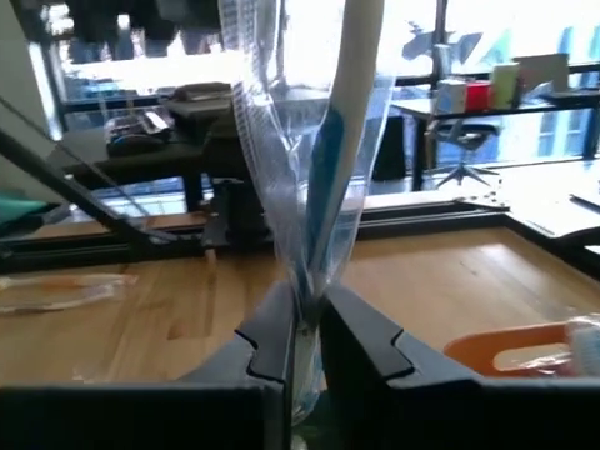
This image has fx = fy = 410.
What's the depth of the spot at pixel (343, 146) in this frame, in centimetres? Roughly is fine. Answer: 10
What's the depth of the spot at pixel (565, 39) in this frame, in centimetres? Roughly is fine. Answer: 353
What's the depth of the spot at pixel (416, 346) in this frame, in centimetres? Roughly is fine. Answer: 7
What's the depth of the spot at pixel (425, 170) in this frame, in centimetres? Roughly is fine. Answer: 273
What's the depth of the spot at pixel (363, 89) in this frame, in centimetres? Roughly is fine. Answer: 10
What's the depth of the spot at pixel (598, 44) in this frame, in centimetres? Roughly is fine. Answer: 358
